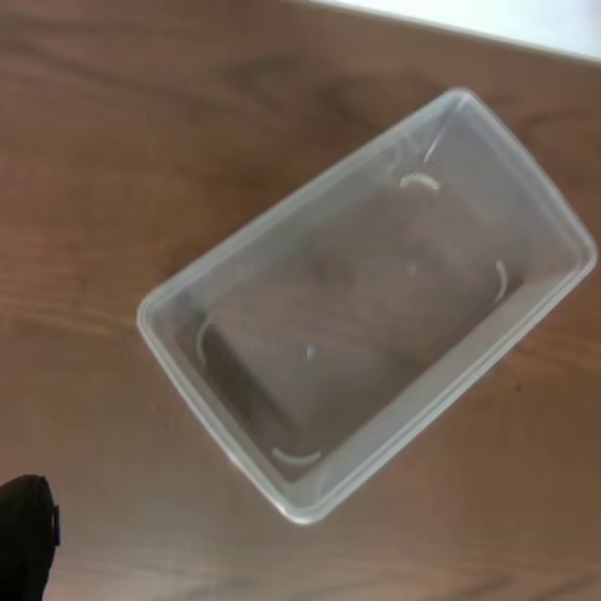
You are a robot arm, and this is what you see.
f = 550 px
Is the gripper more to the left than the container at (330, 328) is? Answer yes or no. no
Going 60 centimetres along the direction the fingers point: short of the container at (330, 328) still? Answer yes or no. no
